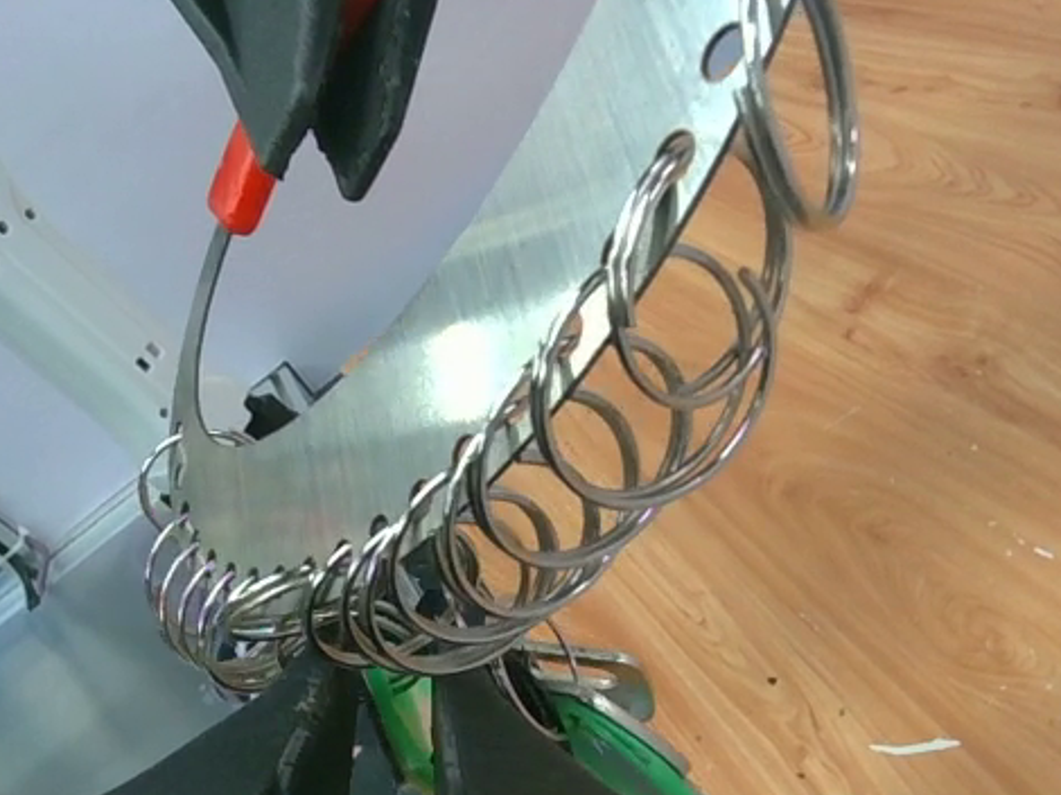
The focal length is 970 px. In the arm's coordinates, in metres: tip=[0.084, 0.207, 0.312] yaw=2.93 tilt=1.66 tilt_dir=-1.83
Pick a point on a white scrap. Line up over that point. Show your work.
White scrap: at (935, 744)
Spot straight below the gripper: below the image
Offset right in the image: about 0.076 m
Offset up in the image: about 0.124 m
Image right, in the arm's axes = (cos(yaw), sin(yaw)) = (cos(2.93), sin(2.93)) = (-0.978, 0.210)
Image up, in the arm's axes = (-sin(yaw), cos(yaw)) = (-0.210, -0.978)
Move = offset right * image right + offset up * image up = 0.076 * (-0.978, 0.210) + 0.124 * (-0.210, -0.978) = (-0.100, -0.105) m
Goal = tip + move = (0.084, 0.207) + (-0.100, -0.105) = (-0.016, 0.102) m
Length of the move = sqrt((-0.100)^2 + (-0.105)^2) = 0.145 m
Lined up before the move (within 0.02 m)? 0.145 >= 0.02, so no
